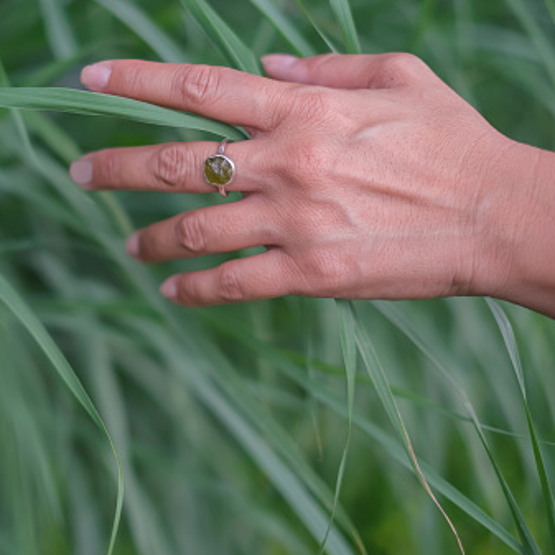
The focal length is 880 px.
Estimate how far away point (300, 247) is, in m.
0.315
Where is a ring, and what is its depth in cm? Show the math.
Location: (219, 168)
Endpoints: (221, 195), (224, 139)
Size in pixels = √((224 - 221)² + (195 - 139)²) = 56 px
Actual size ≈ 2.0 cm
Distance from the camera = focal length · actual size / size in pixels = 880 · 2.0 / 56 = 31.4 cm
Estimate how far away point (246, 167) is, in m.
0.311
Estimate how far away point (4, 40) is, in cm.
42.6
